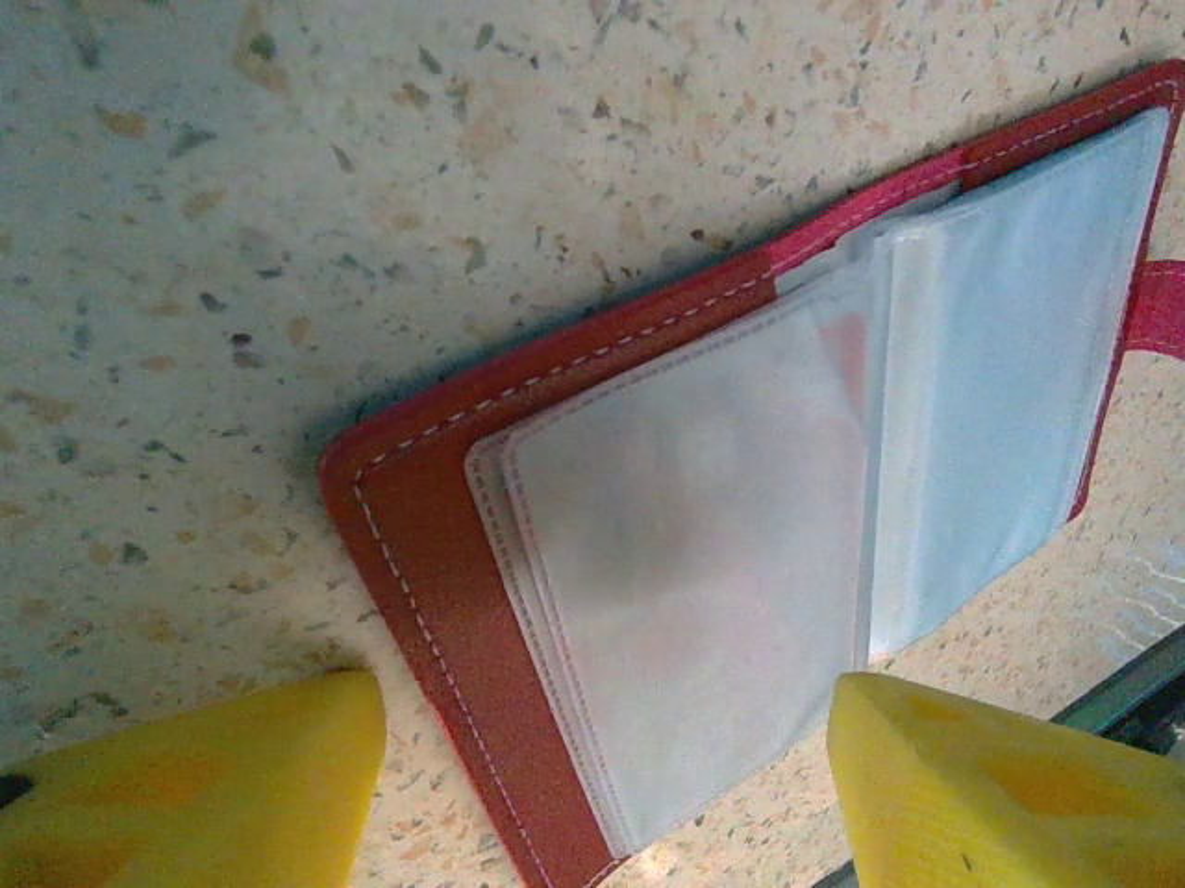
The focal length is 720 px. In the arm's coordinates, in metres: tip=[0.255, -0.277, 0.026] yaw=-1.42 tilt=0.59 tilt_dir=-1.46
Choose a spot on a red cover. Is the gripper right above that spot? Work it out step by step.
Red cover: pixel (400, 507)
Spot straight below the gripper: (572, 672)
Gap right in the picture ≈ -0.019 m
Gap up in the picture ≈ 0.032 m
Picture right, in the arm's axes = (cos(yaw), sin(yaw)) = (cos(-1.42), sin(-1.42)) = (0.150, -0.989)
Picture up, in the arm's axes = (-sin(yaw), cos(yaw)) = (0.989, 0.150)
Move = gap right × picture right + gap up × picture up = -0.019 × (0.150, -0.989) + 0.032 × (0.989, 0.150) = (0.029, 0.024) m
Target = tip + move = (0.255, -0.277) + (0.029, 0.024) = (0.284, -0.253) m
Length of the move = √(0.029² + 0.024²) = 0.038 m
Lined up (within 0.02 m)? 0.038 ≥ 0.02, so no
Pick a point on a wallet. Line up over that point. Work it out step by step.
Wallet: pixel (632, 537)
Spot straight below the gripper: (572, 672)
Gap right in the picture ≈ 0.008 m
Gap up in the picture ≈ 0.020 m
Picture right, in the arm's axes = (cos(yaw), sin(yaw)) = (cos(-1.42), sin(-1.42)) = (0.150, -0.989)
Picture up, in the arm's axes = (-sin(yaw), cos(yaw)) = (0.989, 0.150)
Move = gap right × picture right + gap up × picture up = 0.008 × (0.150, -0.989) + 0.020 × (0.989, 0.150) = (0.021, -0.005) m
Target = tip + move = (0.255, -0.277) + (0.021, -0.005) = (0.276, -0.282) m
Length of the move = √(0.021² + (-0.005)²) = 0.022 m
Already lined up (within 0.02 m)? 0.022 ≥ 0.02, so no
